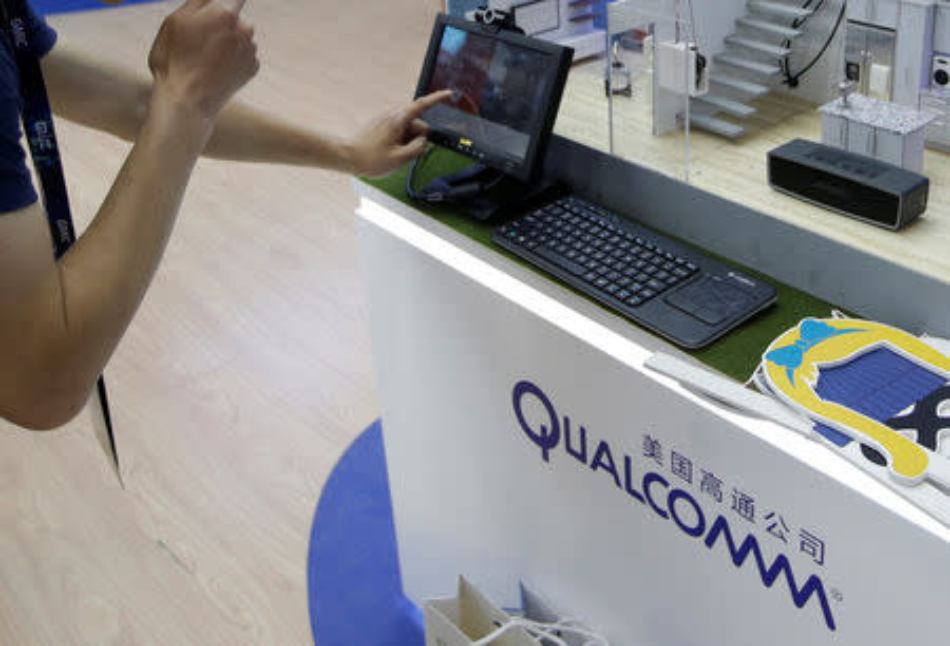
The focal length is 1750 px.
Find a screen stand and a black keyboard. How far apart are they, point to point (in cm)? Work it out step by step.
Screen stand: at (488, 191), depth ≈ 240.5 cm
Black keyboard: at (636, 271), depth ≈ 220.4 cm
Offset in the image plane ≈ 21.8 cm
Depth offset = 240.5 − 220.4 = 20.1 cm
Straight-line distance = √(offset in the image plane² + depth offset²) = √(21.8² + 20.1²) = 29.7 cm
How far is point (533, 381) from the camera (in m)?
2.312
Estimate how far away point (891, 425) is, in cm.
191.4
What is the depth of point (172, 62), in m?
1.824
